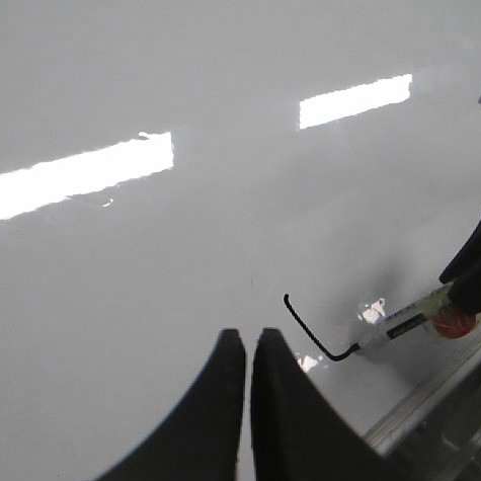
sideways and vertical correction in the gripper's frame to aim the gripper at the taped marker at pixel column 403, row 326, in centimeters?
You'd move 10.6 cm to the right and 11.3 cm down.
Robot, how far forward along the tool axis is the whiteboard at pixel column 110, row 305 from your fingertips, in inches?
Estimated 6.1 in.
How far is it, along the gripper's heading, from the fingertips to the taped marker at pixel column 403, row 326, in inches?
The taped marker at pixel column 403, row 326: 7.7 in.
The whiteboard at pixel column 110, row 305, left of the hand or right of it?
Going by the photo, left.
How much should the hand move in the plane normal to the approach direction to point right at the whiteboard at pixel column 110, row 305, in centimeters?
Aligning the claw with the whiteboard at pixel column 110, row 305 in the end effector's frame takes 7.8 cm to the left and 7.2 cm down.
